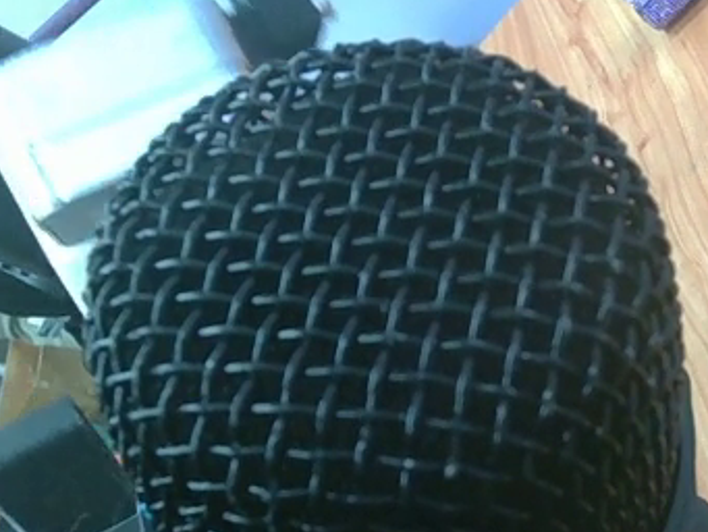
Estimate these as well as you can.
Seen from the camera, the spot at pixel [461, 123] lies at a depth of 3.1 inches.
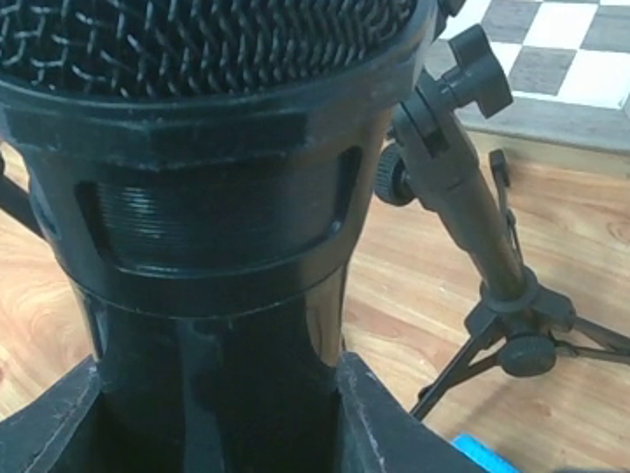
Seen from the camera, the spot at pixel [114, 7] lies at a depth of 2.7 inches.
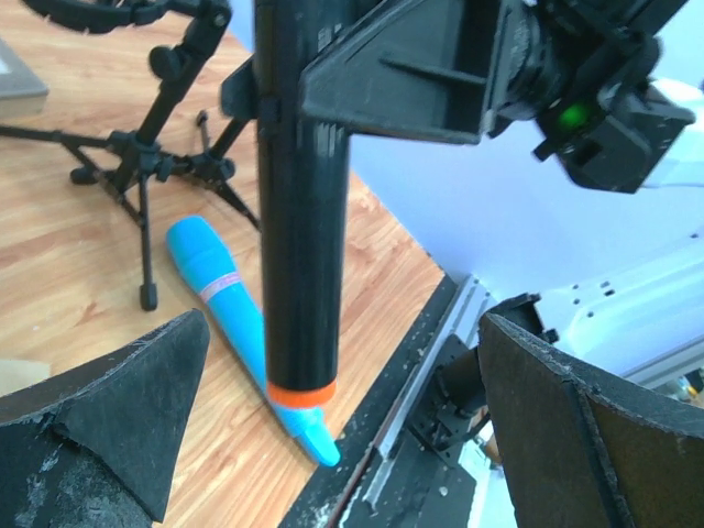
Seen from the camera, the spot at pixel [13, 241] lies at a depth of 12.9 inches.
